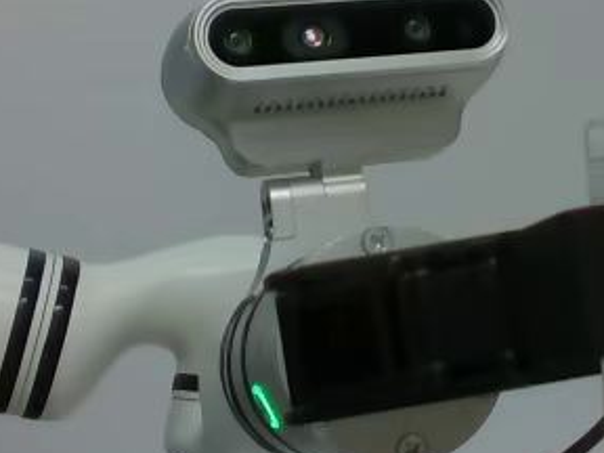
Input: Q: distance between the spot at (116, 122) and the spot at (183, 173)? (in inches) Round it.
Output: Close to 2 inches.
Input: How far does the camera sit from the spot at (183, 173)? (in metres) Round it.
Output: Close to 0.81 metres.
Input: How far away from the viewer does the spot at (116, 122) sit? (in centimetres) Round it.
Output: The spot at (116, 122) sits about 81 centimetres away.
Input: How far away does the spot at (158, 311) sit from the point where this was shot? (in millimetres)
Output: About 445 millimetres from the camera.
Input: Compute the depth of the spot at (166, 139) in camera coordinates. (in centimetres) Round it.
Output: I'd say 81 centimetres.
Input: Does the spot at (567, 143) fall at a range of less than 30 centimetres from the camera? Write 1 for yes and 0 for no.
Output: 0
